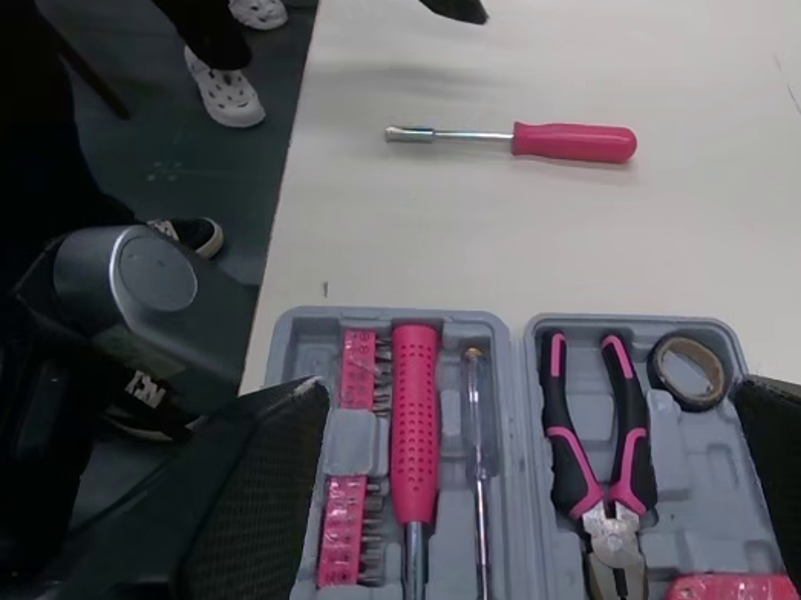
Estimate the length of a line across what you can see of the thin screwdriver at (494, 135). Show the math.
True size: about 17.3 cm
Endpoints: (388, 127), (636, 146)
Size in the image = sqrt((636 - 388)^2 + (146 - 127)^2) = 249 px
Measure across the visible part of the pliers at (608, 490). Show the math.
True size: about 4.9 cm
Endpoints: (552, 497), (656, 486)
Size in the image = sqrt((656 - 552)^2 + (497 - 486)^2) = 105 px
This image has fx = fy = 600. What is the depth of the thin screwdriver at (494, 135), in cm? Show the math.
Depth = focal length * true size / size in the image = 600 * 17.3 / 249 = 41.7 cm
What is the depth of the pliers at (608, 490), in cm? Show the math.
Depth = focal length * true size / size in the image = 600 * 4.9 / 105 = 28.0 cm
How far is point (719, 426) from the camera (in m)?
0.309
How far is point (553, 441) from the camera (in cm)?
28.8
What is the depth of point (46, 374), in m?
0.310
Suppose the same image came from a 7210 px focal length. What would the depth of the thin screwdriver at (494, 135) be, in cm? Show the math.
Depth = focal length * true size / size in the image = 7210 * 17.3 / 249 = 500.9 cm
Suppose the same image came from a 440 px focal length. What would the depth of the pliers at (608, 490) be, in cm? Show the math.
Depth = focal length * true size / size in the image = 440 * 4.9 / 105 = 20.5 cm
